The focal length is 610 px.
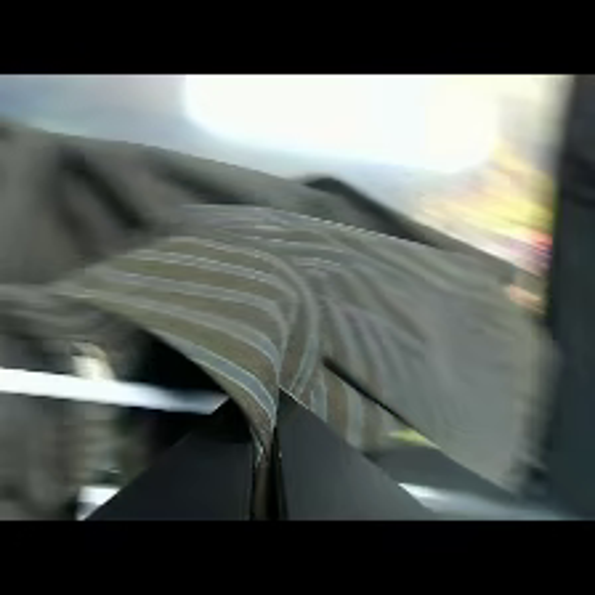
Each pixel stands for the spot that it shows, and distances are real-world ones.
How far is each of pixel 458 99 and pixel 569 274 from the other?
168 mm

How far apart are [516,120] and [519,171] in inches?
1.61

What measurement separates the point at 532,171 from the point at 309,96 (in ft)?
0.625

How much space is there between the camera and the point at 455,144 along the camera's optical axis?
49.3cm

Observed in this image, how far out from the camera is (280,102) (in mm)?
487

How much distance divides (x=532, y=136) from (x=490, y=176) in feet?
0.155

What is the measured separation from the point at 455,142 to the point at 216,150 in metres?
0.193

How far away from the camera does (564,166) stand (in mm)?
496

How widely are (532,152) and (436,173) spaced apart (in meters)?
0.080

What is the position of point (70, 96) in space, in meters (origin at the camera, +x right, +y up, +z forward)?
(-0.147, 0.183, 0.480)

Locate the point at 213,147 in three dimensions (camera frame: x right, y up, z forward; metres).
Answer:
(-0.035, 0.144, 0.482)

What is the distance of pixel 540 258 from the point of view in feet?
1.617

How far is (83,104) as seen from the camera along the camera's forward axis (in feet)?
1.578

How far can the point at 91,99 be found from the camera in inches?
18.92

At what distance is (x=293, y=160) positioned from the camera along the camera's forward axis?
19.09 inches

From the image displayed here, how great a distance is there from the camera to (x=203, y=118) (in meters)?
0.484

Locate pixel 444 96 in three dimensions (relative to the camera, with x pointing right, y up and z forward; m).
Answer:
(0.151, 0.187, 0.493)

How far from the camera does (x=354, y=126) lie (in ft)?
1.607
